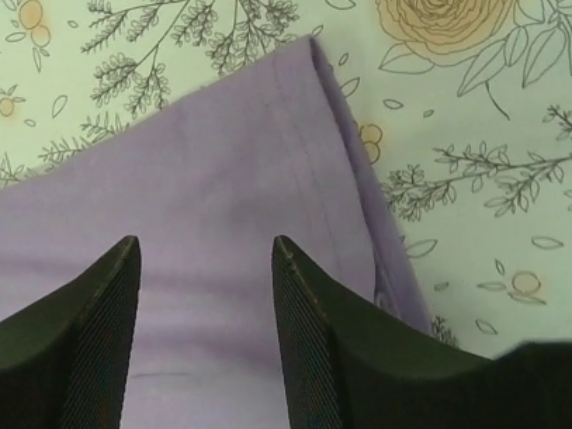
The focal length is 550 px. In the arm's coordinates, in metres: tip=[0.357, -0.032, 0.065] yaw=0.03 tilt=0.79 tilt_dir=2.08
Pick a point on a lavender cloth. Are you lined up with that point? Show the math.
Lavender cloth: at (255, 158)
Where the gripper would land if lowered vertically: (271, 205)
Offset right in the image: about -0.007 m
Offset up in the image: about 0.016 m
Image right, in the arm's axes = (cos(yaw), sin(yaw)) = (cos(0.03), sin(0.03)) = (1.000, 0.030)
Image up, in the arm's axes = (-sin(yaw), cos(yaw)) = (-0.030, 1.000)
Move = offset right * image right + offset up * image up = -0.007 * (1.000, 0.030) + 0.016 * (-0.030, 1.000) = (-0.007, 0.016) m
Goal = tip + move = (0.357, -0.032) + (-0.007, 0.016) = (0.350, -0.016) m
Length of the move = sqrt((-0.007)^2 + 0.016^2) = 0.017 m
Lined up (within 0.02 m)? 0.017 < 0.02, so yes
